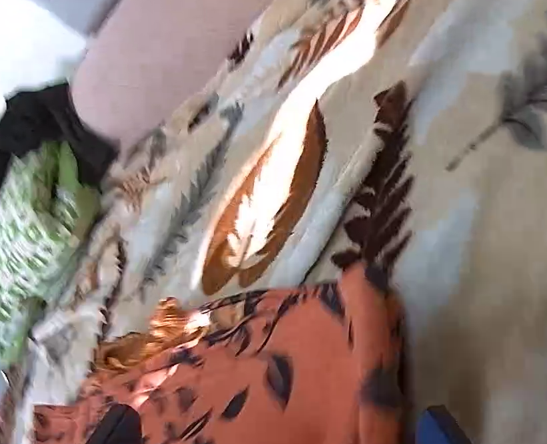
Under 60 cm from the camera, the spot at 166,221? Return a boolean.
True

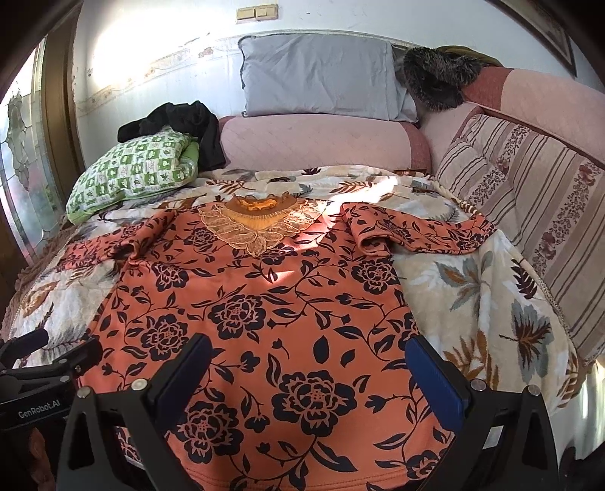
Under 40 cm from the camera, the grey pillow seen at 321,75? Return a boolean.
False

